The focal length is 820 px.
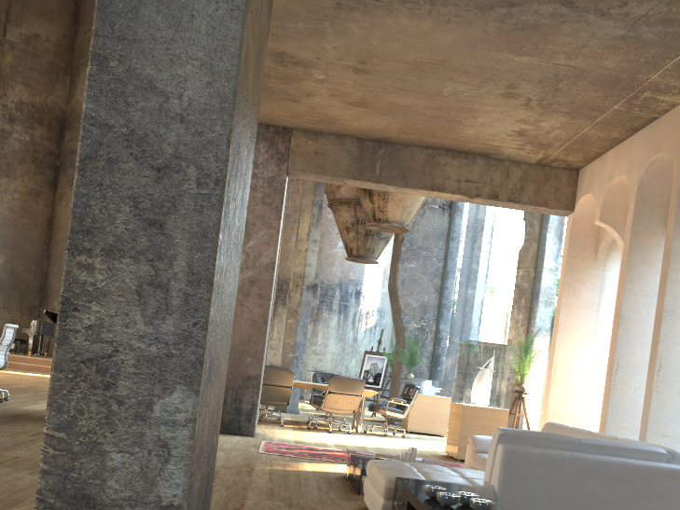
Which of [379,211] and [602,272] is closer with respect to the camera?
[602,272]

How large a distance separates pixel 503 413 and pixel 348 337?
13755mm

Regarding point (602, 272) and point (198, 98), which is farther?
point (602, 272)

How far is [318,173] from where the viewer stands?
10.4 m

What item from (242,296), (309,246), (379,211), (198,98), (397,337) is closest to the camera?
(198,98)

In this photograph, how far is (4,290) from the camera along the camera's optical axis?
23.7 metres

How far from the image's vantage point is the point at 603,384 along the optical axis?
2785 centimetres

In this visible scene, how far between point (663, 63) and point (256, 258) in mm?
5086

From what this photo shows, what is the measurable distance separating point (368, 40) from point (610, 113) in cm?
268

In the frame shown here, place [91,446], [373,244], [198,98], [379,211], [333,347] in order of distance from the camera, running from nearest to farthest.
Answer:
1. [91,446]
2. [198,98]
3. [379,211]
4. [373,244]
5. [333,347]

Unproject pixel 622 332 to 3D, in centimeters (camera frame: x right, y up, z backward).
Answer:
(295, -80, -852)

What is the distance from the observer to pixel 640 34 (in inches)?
266

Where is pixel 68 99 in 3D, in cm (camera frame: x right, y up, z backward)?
(-809, 456, -2552)

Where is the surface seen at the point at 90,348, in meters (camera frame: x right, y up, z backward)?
(-0.75, -0.28, -2.45)

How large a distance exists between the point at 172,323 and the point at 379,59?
589 cm

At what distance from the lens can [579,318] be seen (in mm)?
10476

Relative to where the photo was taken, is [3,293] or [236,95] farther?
[3,293]

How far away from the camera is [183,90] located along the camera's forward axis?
2571 mm

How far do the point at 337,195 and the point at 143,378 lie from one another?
17.2m

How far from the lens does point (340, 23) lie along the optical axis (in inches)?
288

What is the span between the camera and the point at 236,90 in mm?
2590

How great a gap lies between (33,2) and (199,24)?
2454 centimetres

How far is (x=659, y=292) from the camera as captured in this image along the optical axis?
25.3ft
